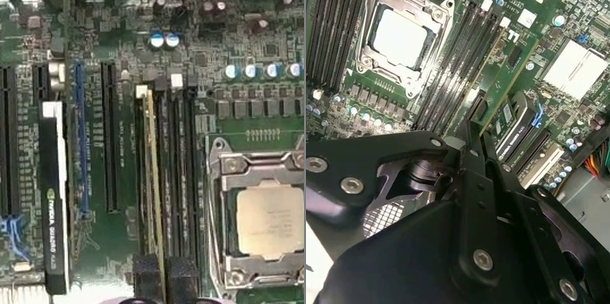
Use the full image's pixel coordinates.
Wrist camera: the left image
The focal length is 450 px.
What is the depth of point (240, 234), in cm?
27.2
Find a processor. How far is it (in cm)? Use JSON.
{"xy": [269, 216], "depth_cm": 27.4}
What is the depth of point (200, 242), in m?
0.275
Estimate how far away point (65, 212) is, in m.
0.203
